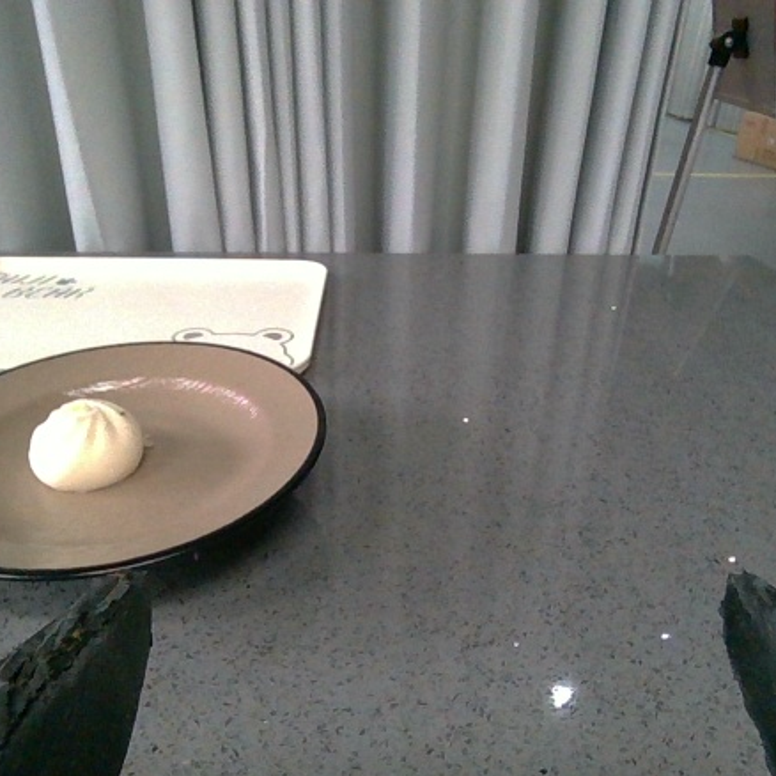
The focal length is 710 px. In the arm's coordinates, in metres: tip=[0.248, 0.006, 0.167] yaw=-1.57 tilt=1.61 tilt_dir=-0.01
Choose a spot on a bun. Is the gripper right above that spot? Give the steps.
Bun: at (89, 445)
Spot straight below the gripper: below the image
Error right in the image ≈ -0.150 m
Error up in the image ≈ 0.237 m
Image right, in the arm's axes = (cos(yaw), sin(yaw)) = (cos(-1.57), sin(-1.57)) = (0.001, -1.000)
Image up, in the arm's axes = (-sin(yaw), cos(yaw)) = (1.000, 0.001)
Move = error right · image right + error up · image up = -0.150 · (0.001, -1.000) + 0.237 · (1.000, 0.001) = (0.237, 0.150) m
Goal = tip + move = (0.248, 0.006) + (0.237, 0.150) = (0.485, 0.156) m
Length of the move = √(0.237² + 0.150²) = 0.280 m
Lined up (within 0.02 m)? 0.280 ≥ 0.02, so no
